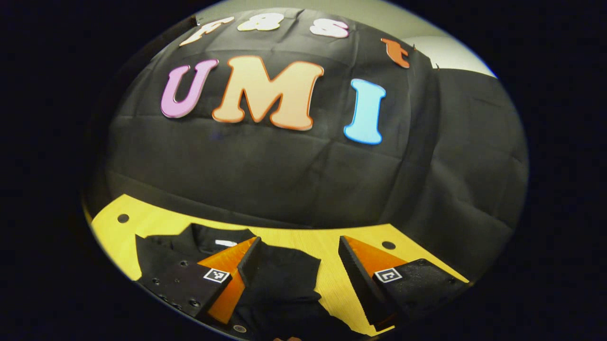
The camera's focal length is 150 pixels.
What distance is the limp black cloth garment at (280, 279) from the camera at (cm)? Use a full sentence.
The distance between the lens and the limp black cloth garment at (280, 279) is 22.0 cm.

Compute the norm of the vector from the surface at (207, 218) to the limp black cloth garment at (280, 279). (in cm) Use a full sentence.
The vector from the surface at (207, 218) to the limp black cloth garment at (280, 279) has a length of 39.3 cm.

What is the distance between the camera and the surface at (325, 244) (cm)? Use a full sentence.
The photo places the surface at (325, 244) at a depth of 35.5 cm.

